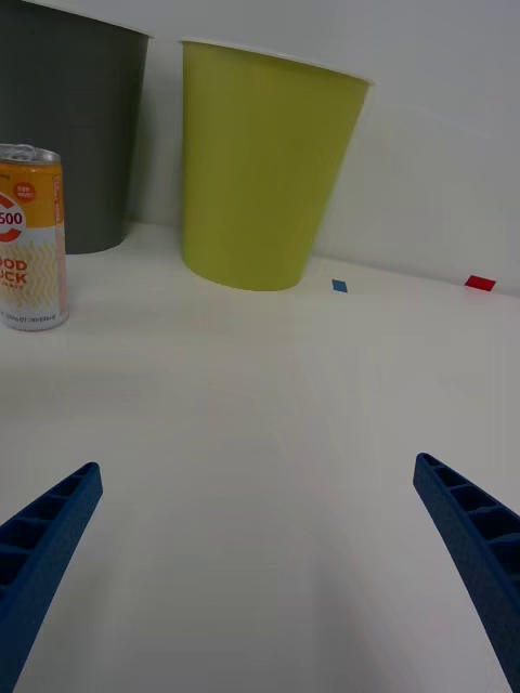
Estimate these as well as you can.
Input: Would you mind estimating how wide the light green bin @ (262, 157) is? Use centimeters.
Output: 16.6 cm
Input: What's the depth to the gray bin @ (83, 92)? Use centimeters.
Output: 40.3 cm
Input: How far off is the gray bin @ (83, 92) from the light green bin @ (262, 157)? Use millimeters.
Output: 182 mm
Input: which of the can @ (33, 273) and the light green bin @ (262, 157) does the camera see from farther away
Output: The light green bin
